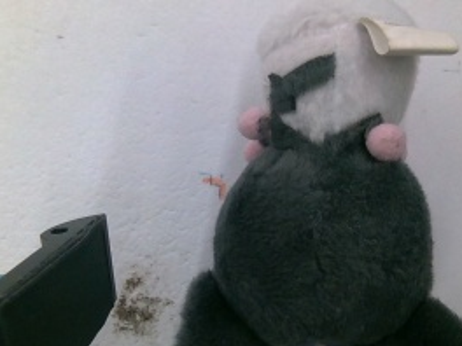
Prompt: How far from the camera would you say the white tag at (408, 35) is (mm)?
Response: 90 millimetres

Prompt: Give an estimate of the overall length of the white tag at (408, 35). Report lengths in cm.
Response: 2.2 centimetres

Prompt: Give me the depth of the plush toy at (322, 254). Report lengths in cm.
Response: 9.3 centimetres

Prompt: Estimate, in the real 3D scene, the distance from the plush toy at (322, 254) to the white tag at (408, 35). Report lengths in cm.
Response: 5.6 centimetres

